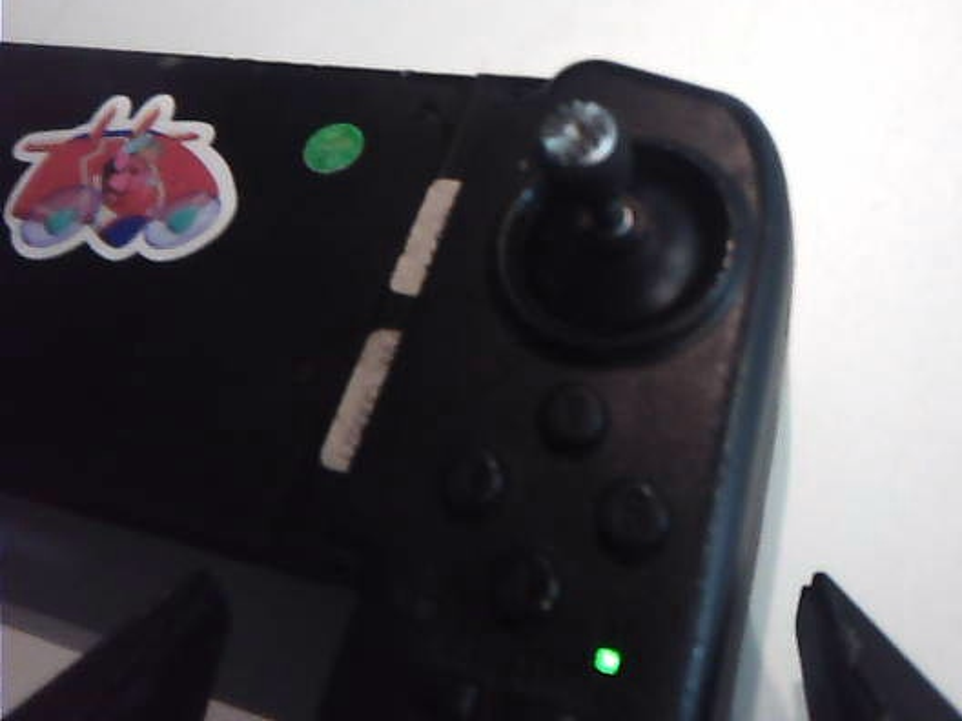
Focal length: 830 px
Aligning with the remote control. Lateral correction? Vertical correction? In centimeters, please. Use signs: + is right and up. -> [-0.9, 3.0]
How much distance separates the camera from the remote control? In centimeters, please. -> 8.9
